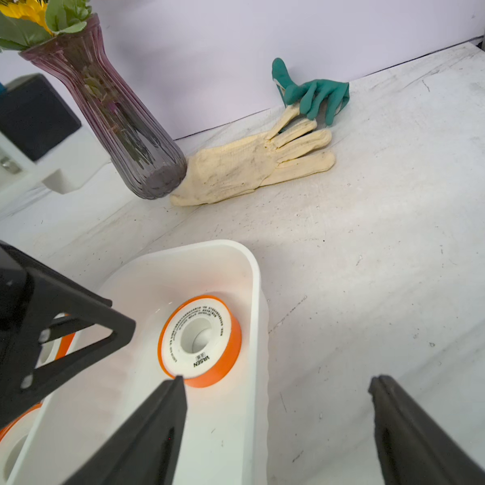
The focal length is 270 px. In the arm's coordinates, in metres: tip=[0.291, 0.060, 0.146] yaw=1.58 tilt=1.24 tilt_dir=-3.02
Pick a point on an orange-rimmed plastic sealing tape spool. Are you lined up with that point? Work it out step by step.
Orange-rimmed plastic sealing tape spool: at (199, 346)
Spot straight below the gripper: (331, 452)
Error right in the image ≈ -0.106 m
Error up in the image ≈ 0.073 m
Image right, in the arm's axes = (cos(yaw), sin(yaw)) = (cos(1.58), sin(1.58)) = (-0.009, 1.000)
Image up, in the arm's axes = (-sin(yaw), cos(yaw)) = (-1.000, -0.009)
Move = error right × image right + error up × image up = -0.106 × (-0.009, 1.000) + 0.073 × (-1.000, -0.009) = (-0.072, -0.107) m
Goal = tip + move = (0.291, 0.060) + (-0.072, -0.107) = (0.219, -0.047) m
Distance to move = √((-0.072)² + (-0.107)²) = 0.129 m
Lined up (within 0.02 m)? 0.129 ≥ 0.02, so no
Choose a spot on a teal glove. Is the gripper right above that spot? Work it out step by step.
Teal glove: at (317, 89)
Spot straight below the gripper: (331, 452)
Error right in the image ≈ 0.042 m, ignoring height (the point only appears left of the landing spot because of the viewpoint)
Error up in the image ≈ 0.403 m
Image right, in the arm's axes = (cos(yaw), sin(yaw)) = (cos(1.58), sin(1.58)) = (-0.009, 1.000)
Image up, in the arm's axes = (-sin(yaw), cos(yaw)) = (-1.000, -0.009)
Move = error right × image right + error up × image up = 0.042 × (-0.009, 1.000) + 0.403 × (-1.000, -0.009) = (-0.403, 0.038) m
Goal = tip + move = (0.291, 0.060) + (-0.403, 0.038) = (-0.112, 0.098) m
Distance to move = √((-0.403)² + 0.038²) = 0.405 m
Lined up (within 0.02 m)? 0.405 ≥ 0.02, so no
